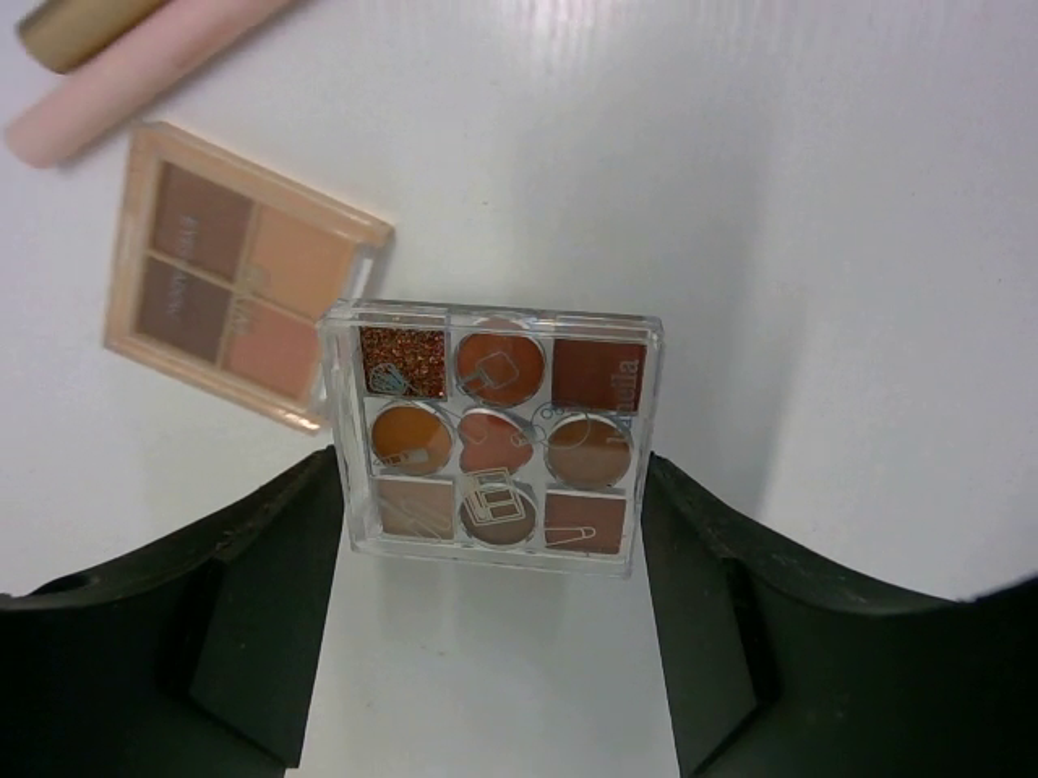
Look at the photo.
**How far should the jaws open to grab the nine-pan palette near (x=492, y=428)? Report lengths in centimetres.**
roughly 7.1 centimetres

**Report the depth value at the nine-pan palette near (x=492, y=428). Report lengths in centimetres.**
roughly 14.0 centimetres

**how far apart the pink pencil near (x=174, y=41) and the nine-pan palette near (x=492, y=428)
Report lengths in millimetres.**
roughly 118 millimetres

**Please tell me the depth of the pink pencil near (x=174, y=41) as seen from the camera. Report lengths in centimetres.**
roughly 14.8 centimetres

